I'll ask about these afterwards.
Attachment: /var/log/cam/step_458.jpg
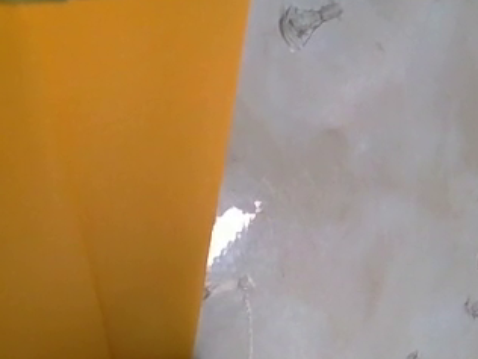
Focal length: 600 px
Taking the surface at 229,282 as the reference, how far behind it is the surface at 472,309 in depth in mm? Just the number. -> 37
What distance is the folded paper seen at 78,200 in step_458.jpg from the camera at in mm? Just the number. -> 82
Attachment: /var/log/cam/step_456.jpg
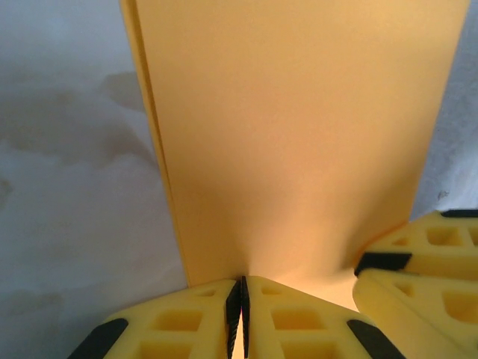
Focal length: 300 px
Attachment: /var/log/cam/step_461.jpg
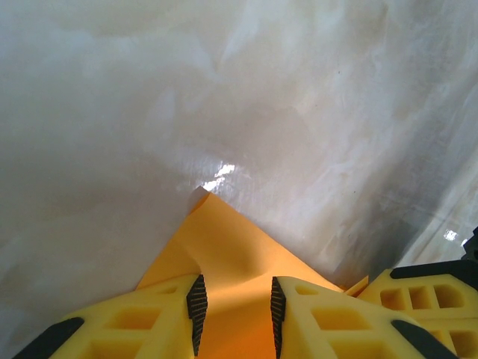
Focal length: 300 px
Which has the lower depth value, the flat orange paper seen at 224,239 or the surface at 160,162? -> surface at 160,162
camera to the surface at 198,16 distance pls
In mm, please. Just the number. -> 66
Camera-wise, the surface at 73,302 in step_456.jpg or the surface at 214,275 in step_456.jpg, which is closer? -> surface at 73,302 in step_456.jpg
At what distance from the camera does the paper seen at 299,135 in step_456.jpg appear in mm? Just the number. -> 82
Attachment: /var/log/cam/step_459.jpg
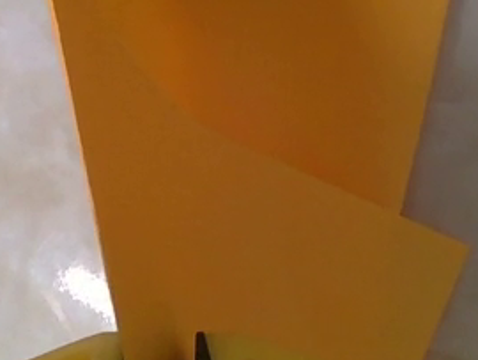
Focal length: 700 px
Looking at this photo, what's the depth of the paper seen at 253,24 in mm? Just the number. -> 124
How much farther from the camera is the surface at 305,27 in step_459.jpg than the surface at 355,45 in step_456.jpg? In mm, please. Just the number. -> 42
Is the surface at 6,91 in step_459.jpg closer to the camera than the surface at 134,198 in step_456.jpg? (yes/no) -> No.
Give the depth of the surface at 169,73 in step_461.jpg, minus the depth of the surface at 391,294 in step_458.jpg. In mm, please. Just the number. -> -53
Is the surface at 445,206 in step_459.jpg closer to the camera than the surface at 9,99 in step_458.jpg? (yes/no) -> No.
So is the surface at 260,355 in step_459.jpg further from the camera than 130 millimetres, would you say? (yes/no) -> No.
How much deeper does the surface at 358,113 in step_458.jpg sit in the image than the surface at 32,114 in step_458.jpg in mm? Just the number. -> 34
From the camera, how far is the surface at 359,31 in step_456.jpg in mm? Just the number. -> 79
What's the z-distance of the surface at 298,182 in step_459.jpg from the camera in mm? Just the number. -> 117
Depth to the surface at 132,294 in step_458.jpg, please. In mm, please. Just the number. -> 88
